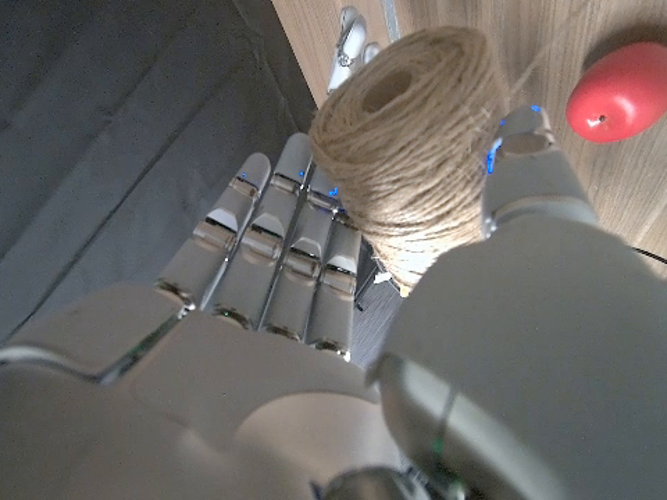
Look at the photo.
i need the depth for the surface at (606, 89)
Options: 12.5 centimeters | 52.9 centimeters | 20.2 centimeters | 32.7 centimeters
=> 32.7 centimeters
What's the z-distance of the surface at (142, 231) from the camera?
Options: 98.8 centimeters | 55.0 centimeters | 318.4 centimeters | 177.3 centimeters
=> 55.0 centimeters
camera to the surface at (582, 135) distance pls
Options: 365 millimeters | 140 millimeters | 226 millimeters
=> 365 millimeters
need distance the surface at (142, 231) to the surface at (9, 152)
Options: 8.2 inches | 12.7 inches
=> 8.2 inches
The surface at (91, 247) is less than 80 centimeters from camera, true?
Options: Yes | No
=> Yes
